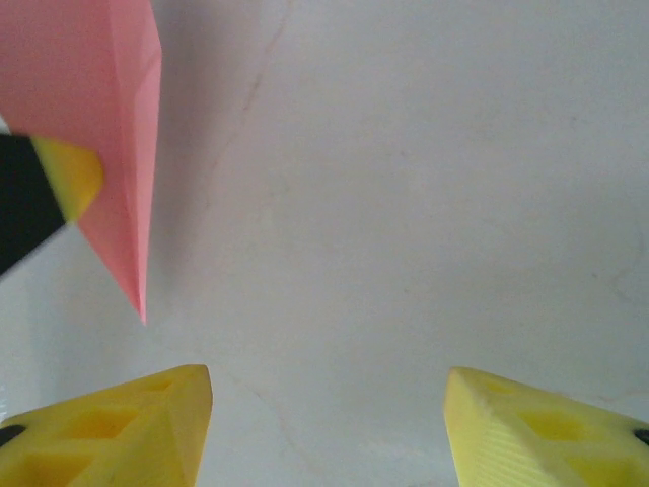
**Quick check: how far is pixel [161, 396] from pixel [405, 280]? I need it in millimeters.**
Close to 95 mm.

**Let me know whether pixel [455, 216] is farther from the camera than 330 mm.**
no

**Report the depth value at pixel [405, 280]. I need it in millimeters.**
146 mm or so.

**pixel [269, 157] or pixel [161, 396] nearer to camera**
Pixel [161, 396], I think.

**Does pixel [64, 204] appear deeper in the image than pixel [624, 398]?**
yes

